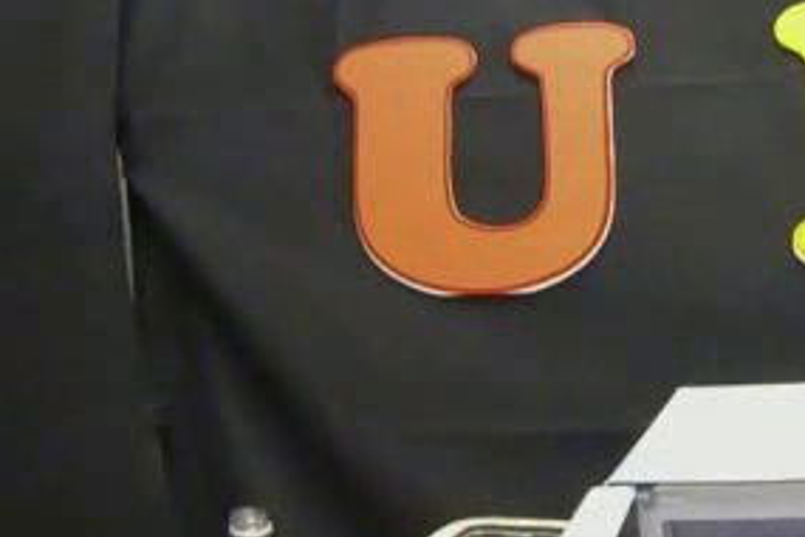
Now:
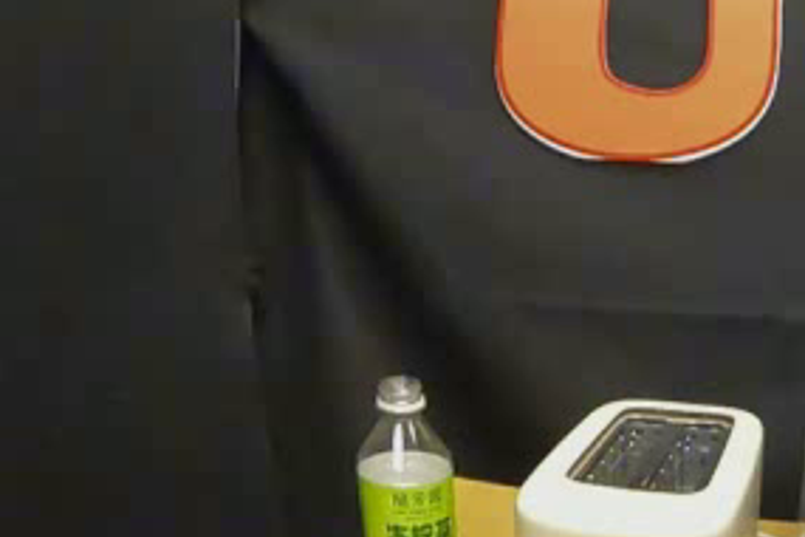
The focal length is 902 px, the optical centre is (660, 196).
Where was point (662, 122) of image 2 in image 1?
[510, 256]
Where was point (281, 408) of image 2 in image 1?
[194, 533]
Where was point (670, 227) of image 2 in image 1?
[529, 353]
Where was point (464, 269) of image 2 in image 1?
[345, 400]
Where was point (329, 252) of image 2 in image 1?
[224, 390]
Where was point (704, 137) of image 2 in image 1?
[550, 266]
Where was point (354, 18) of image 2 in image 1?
[225, 169]
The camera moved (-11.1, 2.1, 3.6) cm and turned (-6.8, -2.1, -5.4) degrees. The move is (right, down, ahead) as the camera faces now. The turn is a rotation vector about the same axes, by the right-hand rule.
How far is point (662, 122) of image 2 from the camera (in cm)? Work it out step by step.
In image 1: (510, 256)
Lens distortion: too large to triangulate
Depth ~ 80.6 cm
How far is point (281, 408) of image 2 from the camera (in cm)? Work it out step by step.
In image 1: (194, 533)
Lens distortion: too large to triangulate
Depth ~ 87.3 cm
